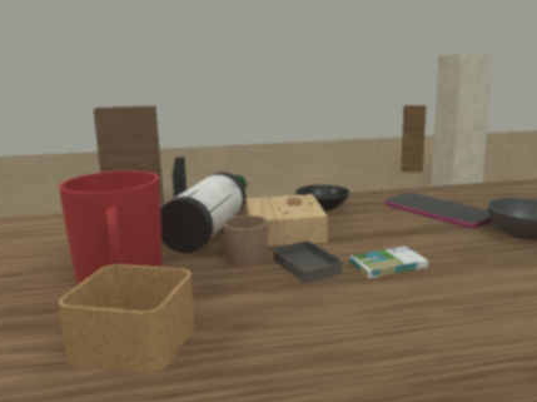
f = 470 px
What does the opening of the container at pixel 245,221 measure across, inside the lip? 4.5 cm.
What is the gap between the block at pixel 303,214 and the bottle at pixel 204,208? 0.6 cm.
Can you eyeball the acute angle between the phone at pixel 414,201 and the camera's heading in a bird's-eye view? 37°.
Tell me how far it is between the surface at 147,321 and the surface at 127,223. 14.8 cm.
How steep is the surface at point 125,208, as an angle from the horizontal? 88°.
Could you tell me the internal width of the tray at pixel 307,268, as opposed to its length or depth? 4.7 cm.
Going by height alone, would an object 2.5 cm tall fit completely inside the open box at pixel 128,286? Yes.
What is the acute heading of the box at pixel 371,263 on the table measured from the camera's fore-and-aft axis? 73°.
